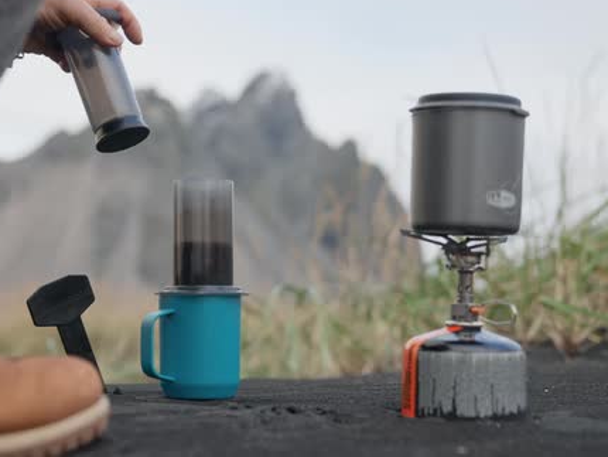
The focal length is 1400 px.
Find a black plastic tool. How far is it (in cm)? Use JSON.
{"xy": [65, 313], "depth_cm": 141.3}
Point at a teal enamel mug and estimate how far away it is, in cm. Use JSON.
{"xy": [195, 343], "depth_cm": 139.3}
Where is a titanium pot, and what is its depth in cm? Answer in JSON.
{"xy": [467, 164], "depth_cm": 127.7}
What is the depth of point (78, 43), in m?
1.454
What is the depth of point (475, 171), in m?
1.275
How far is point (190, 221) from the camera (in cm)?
143.4
